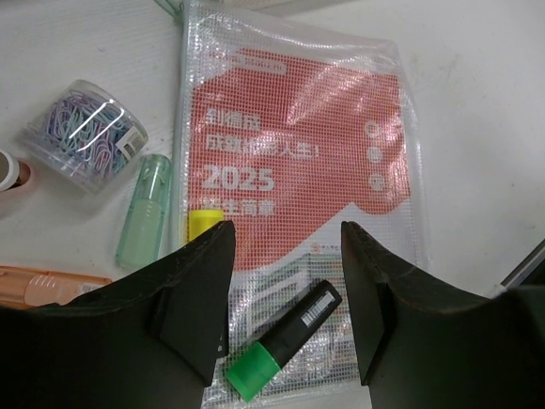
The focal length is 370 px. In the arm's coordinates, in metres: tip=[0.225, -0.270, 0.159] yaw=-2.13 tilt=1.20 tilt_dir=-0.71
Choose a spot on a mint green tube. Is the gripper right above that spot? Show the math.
Mint green tube: at (147, 210)
Where the gripper would land: (222, 259)
Error right in the picture ≈ -0.057 m
Error up in the picture ≈ 0.031 m
Picture right, in the arm's axes = (cos(yaw), sin(yaw)) = (cos(-2.13), sin(-2.13)) = (-0.531, -0.848)
Picture up, in the arm's axes = (-sin(yaw), cos(yaw)) = (0.848, -0.531)
Move = error right · picture right + error up · picture up = -0.057 · (-0.531, -0.848) + 0.031 · (0.848, -0.531) = (0.057, 0.032) m
Target = tip + move = (0.225, -0.270) + (0.057, 0.032) = (0.282, -0.238) m
Distance to move = √(0.057² + 0.032²) = 0.065 m
Lined up (within 0.02 m)? 0.065 ≥ 0.02, so no
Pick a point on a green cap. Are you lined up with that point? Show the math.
Green cap: at (253, 371)
Where the gripper would land: (222, 259)
Error right in the picture ≈ 0.022 m
Error up in the picture ≈ -0.079 m
Picture right, in the arm's axes = (cos(yaw), sin(yaw)) = (cos(-2.13), sin(-2.13)) = (-0.531, -0.848)
Picture up, in the arm's axes = (-sin(yaw), cos(yaw)) = (0.848, -0.531)
Move = error right · picture right + error up · picture up = 0.022 · (-0.531, -0.848) + (-0.079) · (0.848, -0.531) = (-0.079, 0.023) m
Target = tip + move = (0.225, -0.270) + (-0.079, 0.023) = (0.146, -0.247) m
Distance to move = √((-0.079)² + 0.023²) = 0.082 m
Lined up (within 0.02 m)? 0.082 ≥ 0.02, so no
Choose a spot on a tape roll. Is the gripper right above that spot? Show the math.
Tape roll: at (7, 172)
Where the gripper would land: (222, 259)
Error right in the picture ≈ -0.133 m
Error up in the picture ≈ 0.042 m
Picture right, in the arm's axes = (cos(yaw), sin(yaw)) = (cos(-2.13), sin(-2.13)) = (-0.531, -0.848)
Picture up, in the arm's axes = (-sin(yaw), cos(yaw)) = (0.848, -0.531)
Move = error right · picture right + error up · picture up = -0.133 · (-0.531, -0.848) + 0.042 · (0.848, -0.531) = (0.106, 0.090) m
Target = tip + move = (0.225, -0.270) + (0.106, 0.090) = (0.331, -0.180) m
Distance to move = √(0.106² + 0.090²) = 0.139 m
Lined up (within 0.02 m)? 0.139 ≥ 0.02, so no
